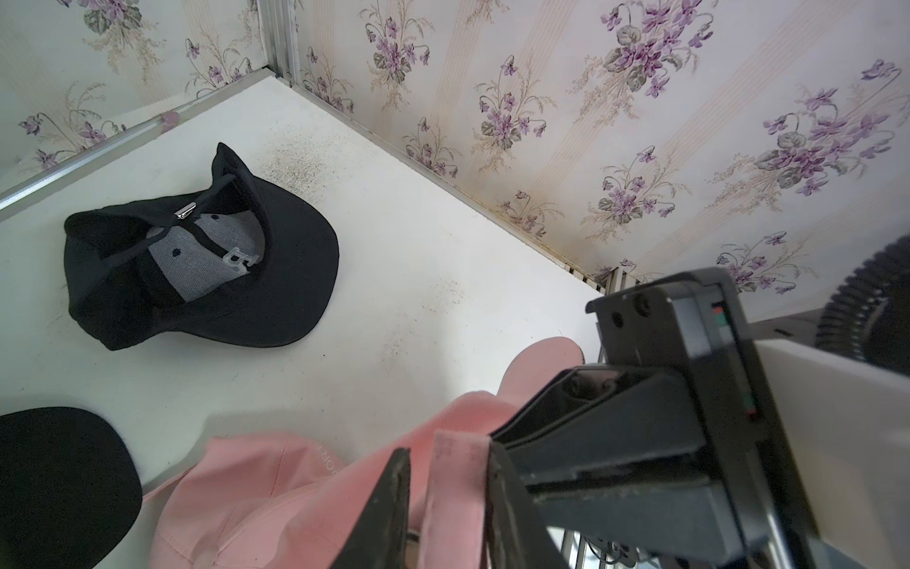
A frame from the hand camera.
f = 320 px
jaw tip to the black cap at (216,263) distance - 39.1 cm
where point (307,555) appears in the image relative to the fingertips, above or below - below
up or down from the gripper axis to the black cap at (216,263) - down
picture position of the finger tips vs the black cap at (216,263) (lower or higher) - lower
